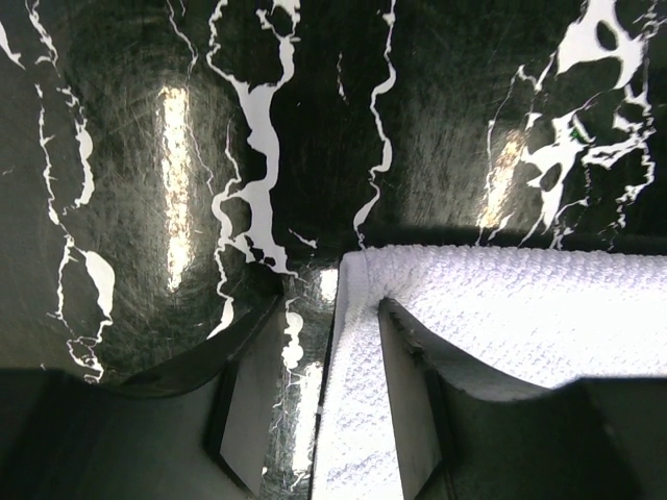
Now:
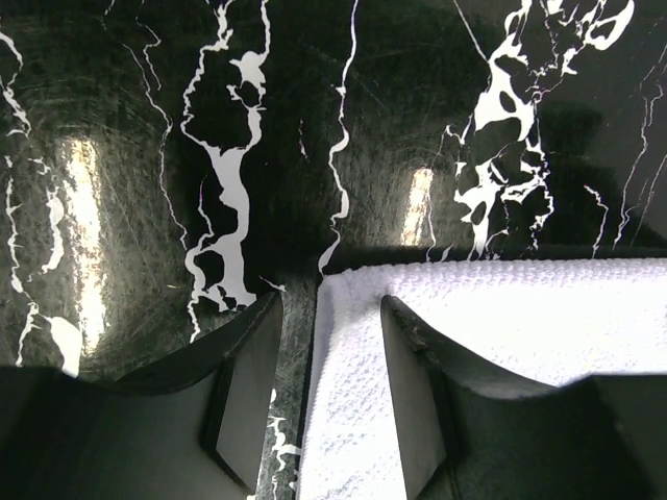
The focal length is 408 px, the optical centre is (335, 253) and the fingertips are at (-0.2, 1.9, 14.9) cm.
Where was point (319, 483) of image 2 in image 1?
[336, 456]
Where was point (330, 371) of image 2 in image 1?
[347, 346]
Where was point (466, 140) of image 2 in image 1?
[544, 85]
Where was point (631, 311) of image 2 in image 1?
out of view
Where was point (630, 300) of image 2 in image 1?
out of view
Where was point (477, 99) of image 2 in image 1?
[565, 32]
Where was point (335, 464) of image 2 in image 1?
[352, 440]
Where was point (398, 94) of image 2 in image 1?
[461, 24]
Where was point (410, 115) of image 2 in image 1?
[473, 51]
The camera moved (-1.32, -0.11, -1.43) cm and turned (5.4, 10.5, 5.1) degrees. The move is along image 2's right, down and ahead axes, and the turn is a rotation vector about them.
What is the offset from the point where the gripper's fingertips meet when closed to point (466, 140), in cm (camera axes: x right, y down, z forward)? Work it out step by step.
Same point in image 1: (544, 85)
Lens distortion: small
With the camera's turn undone = (544, 85) rotated by (-5.4, -10.5, -5.1) degrees = (440, 125)
Shift in x = 440 - 466 = -26 px
Pixels from centre = 440 - 335 = 105 px
Depth = (focal length × move right - pixels from centre × move ahead) / shift = (408 × (-1.32) - 105 × (-1.43)) / (-26) = (-538.56 - (-150.15)) / (-26) = -388.41 / (-26) = 14.9 cm
Right of the camera = (x - centre x) × depth / focal length = (466 - 335) × 14.9 / 408 = 4.8 cm
Down from the camera = (y - centre y) × depth / focal length = (140 - 253) × 14.9 / 408 = -4.1 cm
Offset = (right, down, depth) - fingertips = (4.8, -4.1, 14.9) - (-0.2, 1.9, 14.9) = (5.0, -6.0, 0.0) cm
Between the fingers? no
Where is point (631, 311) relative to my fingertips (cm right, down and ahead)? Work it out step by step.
Same point in image 1: out of view, so can't triangulate
Estimated depth ≈ 18.9 cm
Right of the camera ≈ 13.9 cm
Down from the camera ≈ 2.7 cm
Offset = (right, down, depth) - fingertips = (13.9, 2.7, 18.9) - (-0.2, 1.9, 14.9) = (14.1, 0.8, 4.0) cm
Between the fingers? no
